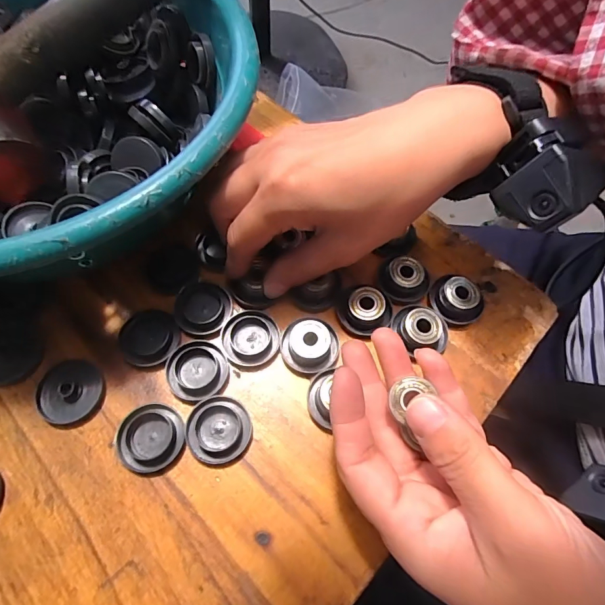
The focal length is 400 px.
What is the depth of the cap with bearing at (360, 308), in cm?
23.9
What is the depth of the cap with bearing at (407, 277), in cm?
25.1
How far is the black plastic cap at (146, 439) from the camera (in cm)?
20.6
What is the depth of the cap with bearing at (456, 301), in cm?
24.6
